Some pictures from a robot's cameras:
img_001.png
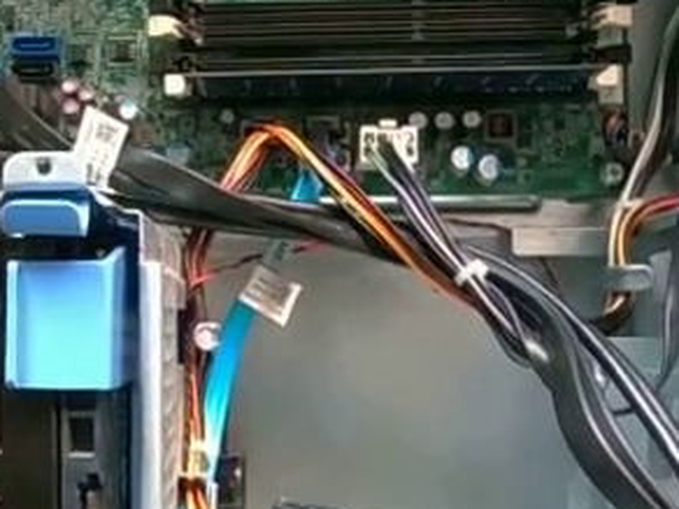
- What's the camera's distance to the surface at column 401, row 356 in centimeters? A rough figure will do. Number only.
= 34
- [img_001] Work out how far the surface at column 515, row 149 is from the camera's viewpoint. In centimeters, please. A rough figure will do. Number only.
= 33
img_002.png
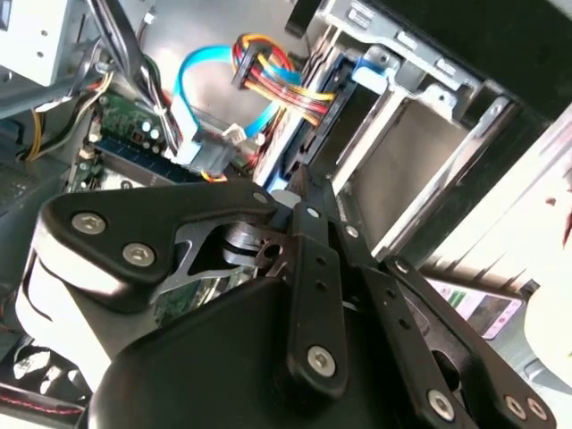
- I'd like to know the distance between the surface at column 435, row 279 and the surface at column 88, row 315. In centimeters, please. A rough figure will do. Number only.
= 42
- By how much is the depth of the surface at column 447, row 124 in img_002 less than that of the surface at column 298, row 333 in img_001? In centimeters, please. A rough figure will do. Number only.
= 11
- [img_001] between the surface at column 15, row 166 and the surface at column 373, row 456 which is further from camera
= surface at column 373, row 456
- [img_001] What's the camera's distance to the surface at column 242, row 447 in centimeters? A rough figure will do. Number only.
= 33
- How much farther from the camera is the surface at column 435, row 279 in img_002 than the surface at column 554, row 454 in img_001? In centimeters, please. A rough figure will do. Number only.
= 7
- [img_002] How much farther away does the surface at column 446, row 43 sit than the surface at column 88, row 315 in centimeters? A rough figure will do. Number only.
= 8
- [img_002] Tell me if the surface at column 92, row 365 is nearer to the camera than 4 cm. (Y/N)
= N
